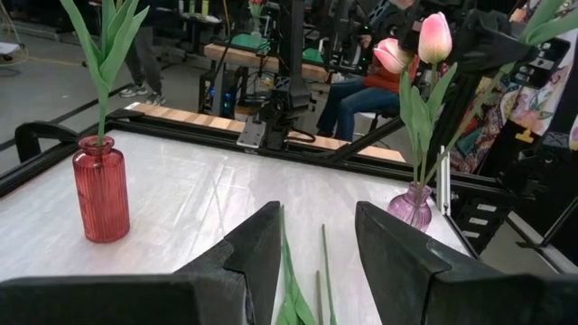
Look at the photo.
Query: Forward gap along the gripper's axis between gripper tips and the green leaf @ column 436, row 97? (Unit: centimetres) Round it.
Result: 23 centimetres
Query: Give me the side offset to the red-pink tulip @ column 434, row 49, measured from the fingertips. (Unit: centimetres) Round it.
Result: 13 centimetres right
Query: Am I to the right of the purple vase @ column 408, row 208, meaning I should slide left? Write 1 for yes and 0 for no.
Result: 0
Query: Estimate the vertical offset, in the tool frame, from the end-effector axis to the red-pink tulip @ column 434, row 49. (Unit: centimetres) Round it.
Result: 7 centimetres up
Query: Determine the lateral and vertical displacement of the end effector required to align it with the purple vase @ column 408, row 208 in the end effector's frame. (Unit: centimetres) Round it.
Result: 15 centimetres right, 14 centimetres down
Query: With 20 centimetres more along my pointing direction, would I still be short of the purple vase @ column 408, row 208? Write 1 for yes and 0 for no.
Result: 1
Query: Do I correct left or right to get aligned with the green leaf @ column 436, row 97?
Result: right
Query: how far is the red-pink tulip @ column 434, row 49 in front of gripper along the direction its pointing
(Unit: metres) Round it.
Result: 0.22 metres
